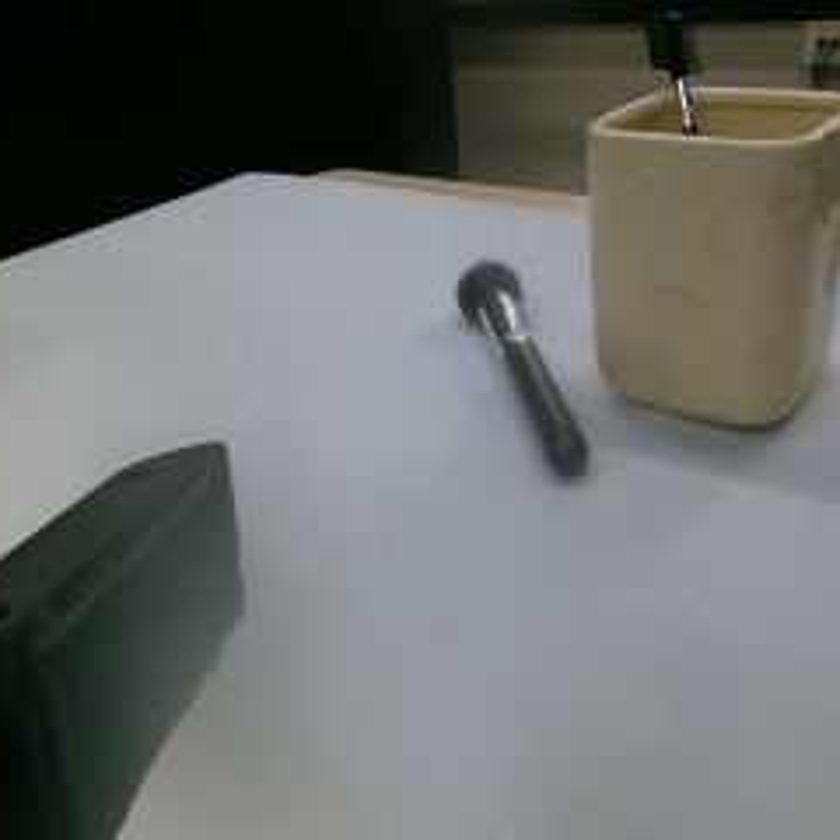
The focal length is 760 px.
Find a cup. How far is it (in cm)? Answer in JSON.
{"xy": [722, 201], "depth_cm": 24.1}
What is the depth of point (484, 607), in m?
0.227
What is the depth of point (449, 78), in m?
1.436
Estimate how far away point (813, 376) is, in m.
0.298
